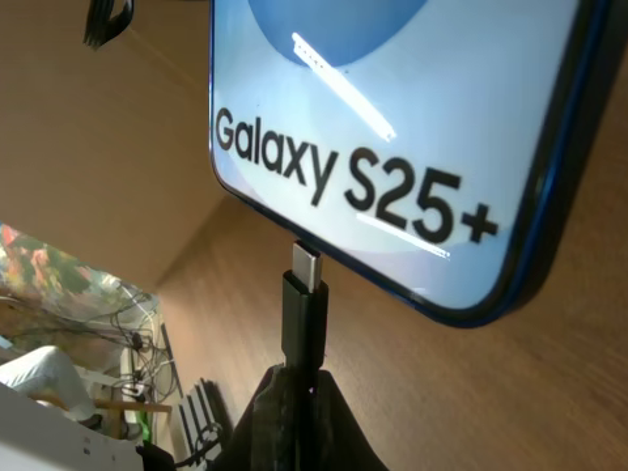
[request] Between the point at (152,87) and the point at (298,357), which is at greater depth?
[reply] The point at (152,87).
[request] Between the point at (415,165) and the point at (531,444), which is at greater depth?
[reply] The point at (531,444).
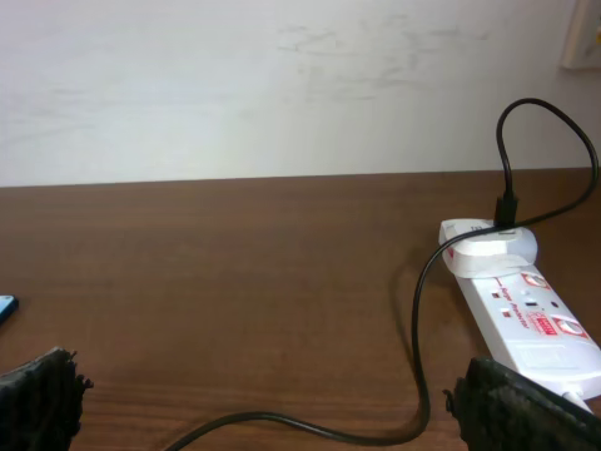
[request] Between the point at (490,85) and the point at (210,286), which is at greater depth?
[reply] The point at (490,85).
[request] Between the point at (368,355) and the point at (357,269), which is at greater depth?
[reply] The point at (357,269).
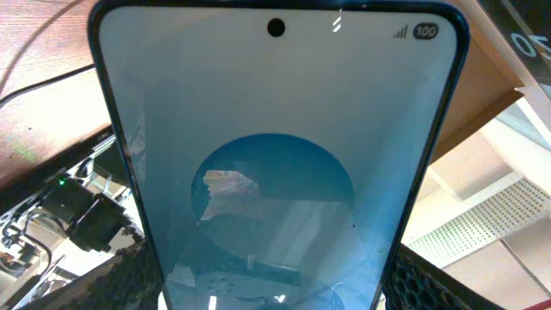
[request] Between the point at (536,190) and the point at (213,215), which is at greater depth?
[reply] The point at (536,190).
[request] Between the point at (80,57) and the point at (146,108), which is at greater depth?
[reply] The point at (80,57).
